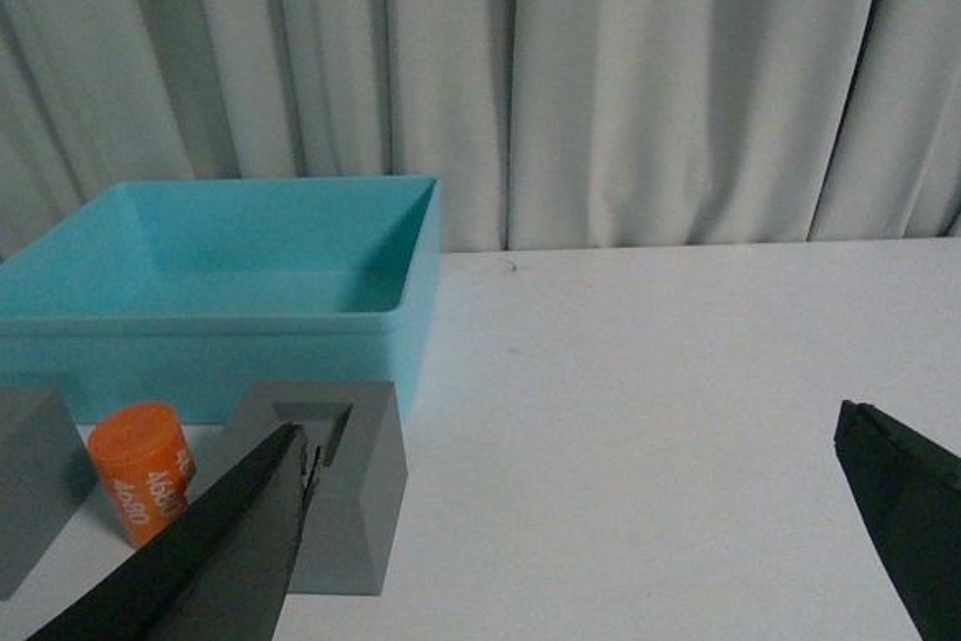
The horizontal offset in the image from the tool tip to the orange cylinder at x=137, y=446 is 0.203 m left.
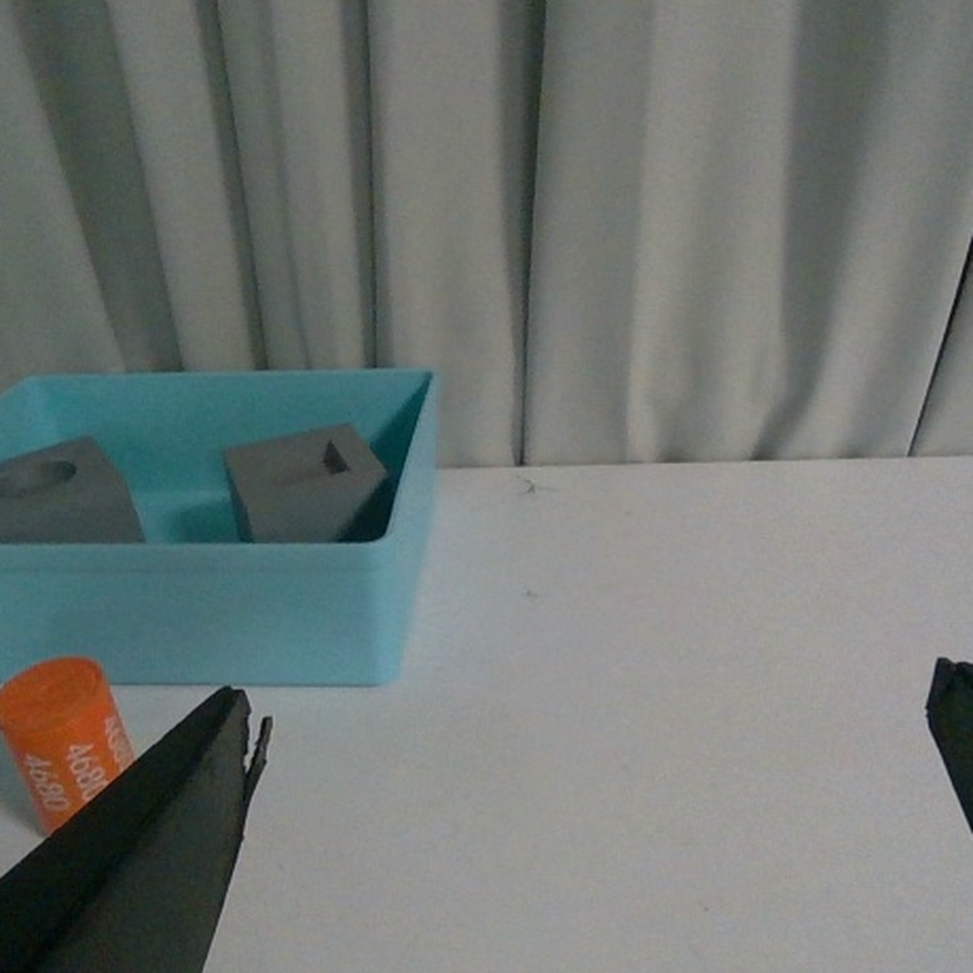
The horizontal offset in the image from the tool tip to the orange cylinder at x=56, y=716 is 0.194 m left.
